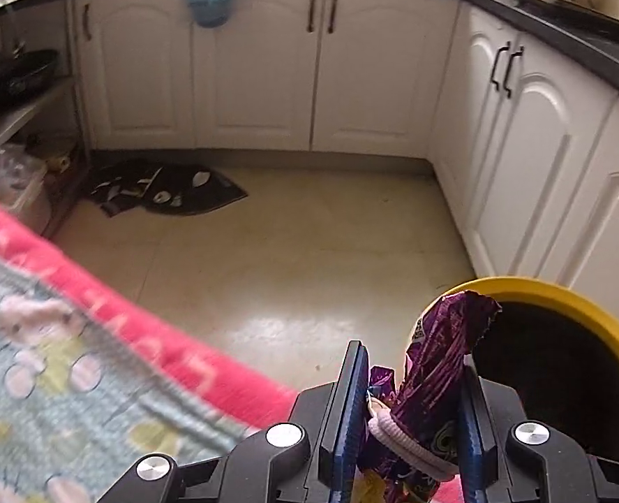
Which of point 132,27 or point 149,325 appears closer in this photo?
point 149,325

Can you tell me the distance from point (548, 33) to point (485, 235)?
20.46 inches

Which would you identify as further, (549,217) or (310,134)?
(310,134)

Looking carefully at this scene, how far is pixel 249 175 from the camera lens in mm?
1532

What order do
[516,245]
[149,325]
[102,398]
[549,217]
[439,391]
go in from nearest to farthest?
[439,391] < [102,398] < [149,325] < [549,217] < [516,245]

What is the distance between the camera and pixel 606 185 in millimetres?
507

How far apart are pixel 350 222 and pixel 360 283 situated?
27.2 cm

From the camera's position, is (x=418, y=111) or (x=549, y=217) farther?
(x=418, y=111)

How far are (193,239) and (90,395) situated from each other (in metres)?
1.033

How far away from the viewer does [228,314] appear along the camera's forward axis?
3.472 feet

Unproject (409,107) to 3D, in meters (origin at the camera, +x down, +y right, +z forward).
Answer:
(-0.485, 0.321, 1.358)

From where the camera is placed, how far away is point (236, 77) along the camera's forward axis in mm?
1309

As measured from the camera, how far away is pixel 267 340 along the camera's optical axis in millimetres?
1003

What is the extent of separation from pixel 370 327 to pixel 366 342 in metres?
0.049

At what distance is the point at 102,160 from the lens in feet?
4.886

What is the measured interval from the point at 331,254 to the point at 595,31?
908 millimetres

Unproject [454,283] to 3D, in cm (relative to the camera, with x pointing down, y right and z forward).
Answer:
(9.0, 40.5, 115.8)

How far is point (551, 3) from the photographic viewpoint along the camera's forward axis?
2.274ft

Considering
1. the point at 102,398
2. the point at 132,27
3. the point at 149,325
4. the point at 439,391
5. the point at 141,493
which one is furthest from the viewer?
the point at 132,27

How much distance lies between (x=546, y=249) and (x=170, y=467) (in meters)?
0.765

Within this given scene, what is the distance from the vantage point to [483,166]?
100.4cm

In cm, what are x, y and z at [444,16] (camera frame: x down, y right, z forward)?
(-73.2, 38.3, 114.1)

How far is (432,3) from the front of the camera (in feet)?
3.668
